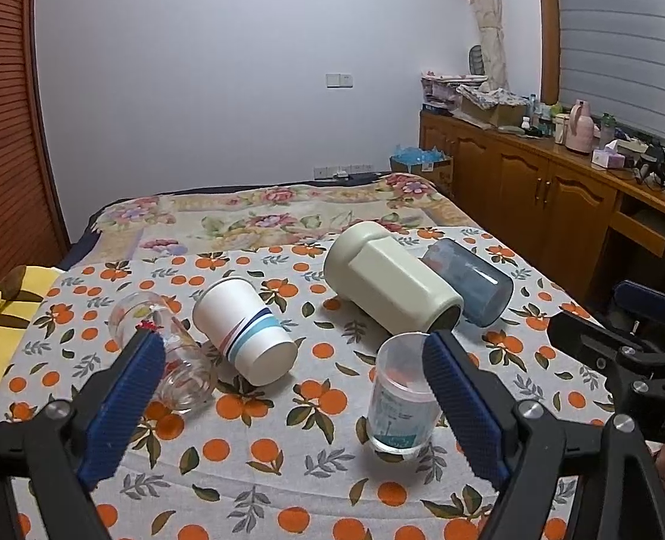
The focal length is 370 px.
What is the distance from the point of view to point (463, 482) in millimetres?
228

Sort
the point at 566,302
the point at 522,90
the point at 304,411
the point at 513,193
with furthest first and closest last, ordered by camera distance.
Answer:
the point at 522,90 → the point at 513,193 → the point at 566,302 → the point at 304,411

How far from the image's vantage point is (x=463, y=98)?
6.016 ft

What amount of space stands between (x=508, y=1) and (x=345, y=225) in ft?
6.291

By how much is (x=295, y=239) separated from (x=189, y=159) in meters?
1.323

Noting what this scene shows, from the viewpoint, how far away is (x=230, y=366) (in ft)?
1.066

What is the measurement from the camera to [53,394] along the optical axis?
0.256 m

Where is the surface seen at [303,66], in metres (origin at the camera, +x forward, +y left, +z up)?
(1.970, 0.159, 1.224)

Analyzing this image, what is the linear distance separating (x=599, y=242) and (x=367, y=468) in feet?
4.690

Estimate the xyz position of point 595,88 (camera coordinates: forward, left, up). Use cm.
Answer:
(140.3, -145.0, 90.6)

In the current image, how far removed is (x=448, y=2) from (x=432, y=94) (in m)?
0.740

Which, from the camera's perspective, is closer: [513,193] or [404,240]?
[404,240]

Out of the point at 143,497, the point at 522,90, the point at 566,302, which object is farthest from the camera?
the point at 522,90

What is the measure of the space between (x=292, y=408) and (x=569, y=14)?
231.1cm

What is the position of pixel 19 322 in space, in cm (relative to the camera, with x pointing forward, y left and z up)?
(45.3, 52.9, -10.7)

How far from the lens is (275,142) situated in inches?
85.29

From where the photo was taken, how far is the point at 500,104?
5.391 ft

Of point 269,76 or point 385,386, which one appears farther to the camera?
point 269,76

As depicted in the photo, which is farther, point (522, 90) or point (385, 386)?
point (522, 90)

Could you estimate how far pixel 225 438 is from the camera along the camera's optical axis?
0.841 ft

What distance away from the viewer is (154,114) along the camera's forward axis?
1.841 metres

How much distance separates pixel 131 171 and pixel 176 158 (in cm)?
31.1

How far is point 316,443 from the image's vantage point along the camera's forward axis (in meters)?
0.260
